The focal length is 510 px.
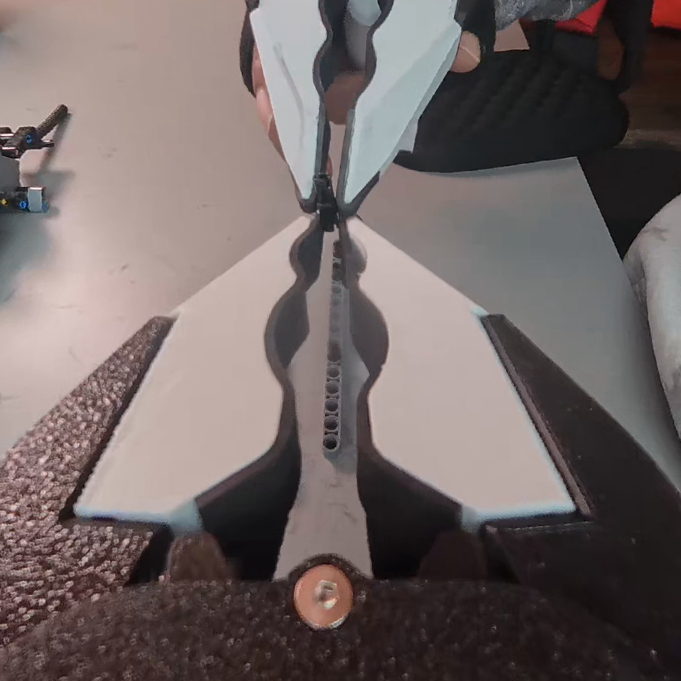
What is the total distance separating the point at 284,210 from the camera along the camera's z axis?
29.8cm

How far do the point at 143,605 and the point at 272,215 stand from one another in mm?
262

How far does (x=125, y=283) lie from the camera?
265mm

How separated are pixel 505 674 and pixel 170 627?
0.032 m

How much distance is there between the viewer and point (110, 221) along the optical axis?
0.294 m

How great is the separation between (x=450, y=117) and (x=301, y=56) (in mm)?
216

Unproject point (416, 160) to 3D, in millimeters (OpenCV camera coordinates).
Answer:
(49, -120, 313)

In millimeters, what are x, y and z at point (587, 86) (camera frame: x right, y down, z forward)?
(179, -187, 341)

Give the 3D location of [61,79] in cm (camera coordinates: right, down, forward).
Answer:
(-23.0, -21.9, 39.0)

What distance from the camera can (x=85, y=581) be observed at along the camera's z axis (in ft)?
0.200

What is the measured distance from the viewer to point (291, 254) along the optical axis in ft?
0.379

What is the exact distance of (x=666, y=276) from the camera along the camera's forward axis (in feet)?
0.807

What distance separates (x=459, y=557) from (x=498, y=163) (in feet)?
1.004

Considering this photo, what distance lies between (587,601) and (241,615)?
0.122ft

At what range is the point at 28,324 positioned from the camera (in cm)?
25.0

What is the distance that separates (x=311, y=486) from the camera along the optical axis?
0.676ft

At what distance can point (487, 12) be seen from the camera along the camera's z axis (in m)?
0.155
